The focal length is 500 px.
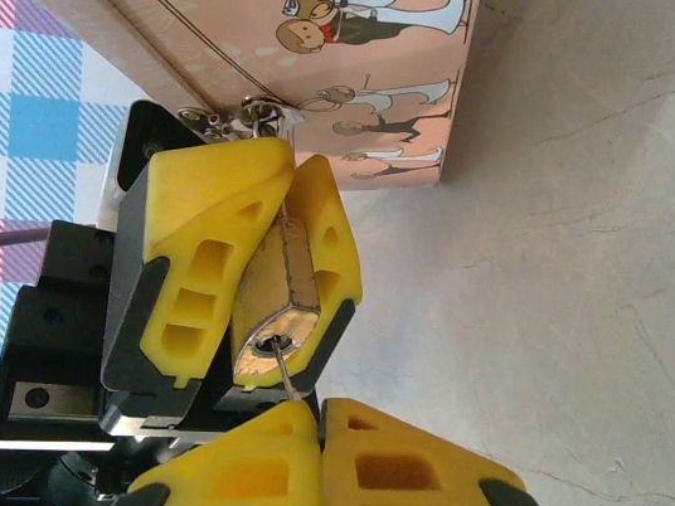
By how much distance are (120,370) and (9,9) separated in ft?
2.465

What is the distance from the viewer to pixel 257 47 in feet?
0.382

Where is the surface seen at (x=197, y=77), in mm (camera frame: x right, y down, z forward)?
(-38, -47, 129)

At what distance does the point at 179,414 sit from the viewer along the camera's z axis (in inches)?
5.21

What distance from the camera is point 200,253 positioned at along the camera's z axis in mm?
113

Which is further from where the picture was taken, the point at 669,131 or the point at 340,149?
the point at 340,149

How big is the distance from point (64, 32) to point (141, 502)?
78.8 cm

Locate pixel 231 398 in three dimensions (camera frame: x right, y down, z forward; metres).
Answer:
(-0.030, 0.041, 0.140)

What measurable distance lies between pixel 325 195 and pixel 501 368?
127 mm

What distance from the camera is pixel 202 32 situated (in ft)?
0.360

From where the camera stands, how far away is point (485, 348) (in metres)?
0.216

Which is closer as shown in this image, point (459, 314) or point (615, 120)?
point (615, 120)

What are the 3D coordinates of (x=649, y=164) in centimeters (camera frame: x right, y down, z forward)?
(9.2, -2.6, 14.8)

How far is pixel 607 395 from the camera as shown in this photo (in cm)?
15.9

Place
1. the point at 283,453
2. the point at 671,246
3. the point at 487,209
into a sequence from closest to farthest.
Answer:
the point at 283,453, the point at 671,246, the point at 487,209

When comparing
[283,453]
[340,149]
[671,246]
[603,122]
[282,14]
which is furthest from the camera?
[340,149]

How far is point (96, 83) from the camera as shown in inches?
27.08

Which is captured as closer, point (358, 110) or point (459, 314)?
point (358, 110)

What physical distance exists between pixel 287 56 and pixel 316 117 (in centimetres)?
3.8

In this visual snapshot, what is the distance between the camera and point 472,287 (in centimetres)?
22.6

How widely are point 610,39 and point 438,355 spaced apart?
0.504 ft

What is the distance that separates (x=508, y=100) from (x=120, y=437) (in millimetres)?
190

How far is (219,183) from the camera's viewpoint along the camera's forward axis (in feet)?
0.365
